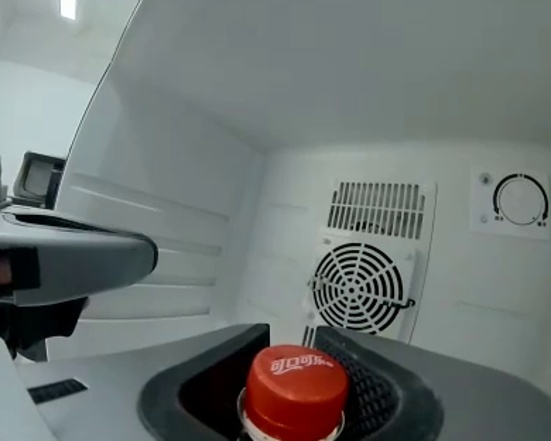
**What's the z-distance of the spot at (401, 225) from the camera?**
Around 15.7 centimeters.

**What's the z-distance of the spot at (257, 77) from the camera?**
Around 14.1 centimeters.

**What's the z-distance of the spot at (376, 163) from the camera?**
Around 17.9 centimeters.

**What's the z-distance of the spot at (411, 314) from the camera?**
Around 13.7 centimeters.

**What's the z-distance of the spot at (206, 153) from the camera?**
Around 24.9 centimeters.

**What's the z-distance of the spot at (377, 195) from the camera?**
Around 17.5 centimeters.

